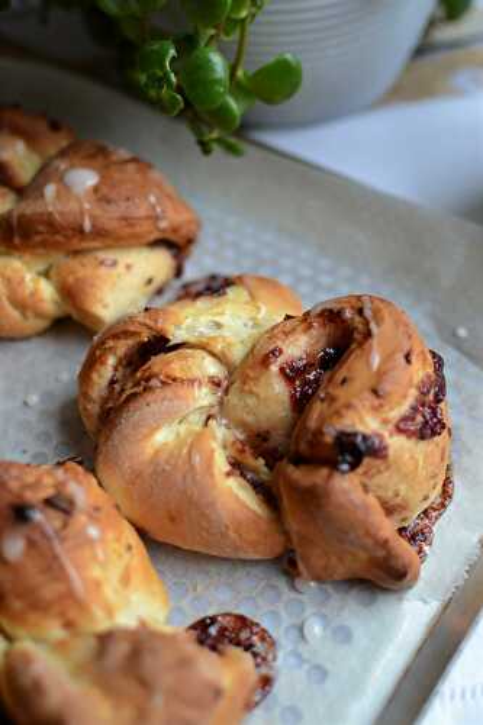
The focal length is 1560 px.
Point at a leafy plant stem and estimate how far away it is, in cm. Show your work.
Location: (240, 50)
Endpoints: (232, 81), (247, 18)
Span in the image = √((247 - 232)² + (81 - 18)²) = 65 px
Real span ≈ 2.4 cm
Distance from the camera = focal length · real span / span in the image = 1560 · 2.4 / 65 = 57.6 cm
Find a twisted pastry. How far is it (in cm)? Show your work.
Location: (274, 431)
Endpoints: (80, 387), (446, 469)
Span in the image = √((446 - 80)² + (469 - 387)²) = 375 px
Real span ≈ 12.4 cm
Distance from the camera = focal length · real span / span in the image = 1560 · 12.4 / 375 = 51.6 cm
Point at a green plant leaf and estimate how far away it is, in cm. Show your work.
Location: (205, 79)
Endpoints: (203, 48), (206, 109)
Span in the image = √((206 - 203)² + (109 - 48)²) = 61 px
Real span ≈ 2.2 cm
Distance from the camera = focal length · real span / span in the image = 1560 · 2.2 / 61 = 56.3 cm
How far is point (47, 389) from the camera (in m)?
0.59
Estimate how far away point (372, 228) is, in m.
0.64
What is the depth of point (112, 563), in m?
0.49
